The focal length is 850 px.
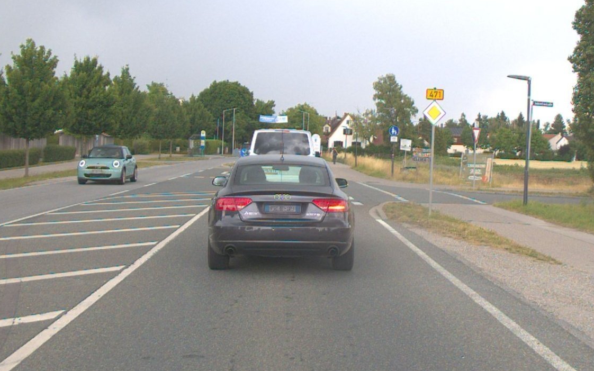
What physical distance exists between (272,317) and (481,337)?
189 cm

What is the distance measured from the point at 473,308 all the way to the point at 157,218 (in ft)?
36.4

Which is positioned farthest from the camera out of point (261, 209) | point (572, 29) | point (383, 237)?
point (572, 29)

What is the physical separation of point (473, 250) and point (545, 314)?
5730mm

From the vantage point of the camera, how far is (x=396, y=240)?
1438 centimetres

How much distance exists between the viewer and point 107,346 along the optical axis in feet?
22.0

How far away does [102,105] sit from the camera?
5540 centimetres

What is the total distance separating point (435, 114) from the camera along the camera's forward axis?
20.2m

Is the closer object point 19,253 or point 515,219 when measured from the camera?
point 19,253

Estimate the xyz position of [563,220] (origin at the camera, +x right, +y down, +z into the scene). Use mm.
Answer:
(6964, 866, 22278)

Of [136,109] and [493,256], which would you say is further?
[136,109]

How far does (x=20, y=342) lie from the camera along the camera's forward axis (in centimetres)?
674

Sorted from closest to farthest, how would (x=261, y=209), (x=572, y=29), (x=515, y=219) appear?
(x=261, y=209), (x=515, y=219), (x=572, y=29)

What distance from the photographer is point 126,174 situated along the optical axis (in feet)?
110

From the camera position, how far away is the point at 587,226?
20.7 m

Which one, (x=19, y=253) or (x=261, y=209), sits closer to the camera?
(x=261, y=209)

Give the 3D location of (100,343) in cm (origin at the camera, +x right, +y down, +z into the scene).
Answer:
(-153, 117, 673)

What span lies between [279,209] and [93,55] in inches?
1943

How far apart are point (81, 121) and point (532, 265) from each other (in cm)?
4642

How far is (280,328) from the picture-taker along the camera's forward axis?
23.9ft

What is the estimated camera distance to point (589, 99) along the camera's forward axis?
39993 millimetres

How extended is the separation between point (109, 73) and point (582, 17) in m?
30.9

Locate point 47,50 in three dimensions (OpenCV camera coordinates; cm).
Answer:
(-1311, -676, 4484)
